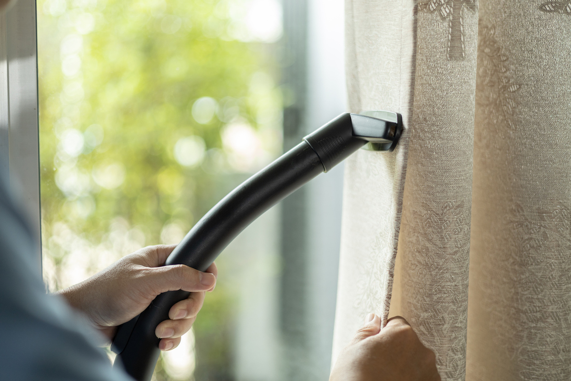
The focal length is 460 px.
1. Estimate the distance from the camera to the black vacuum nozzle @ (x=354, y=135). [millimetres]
520mm
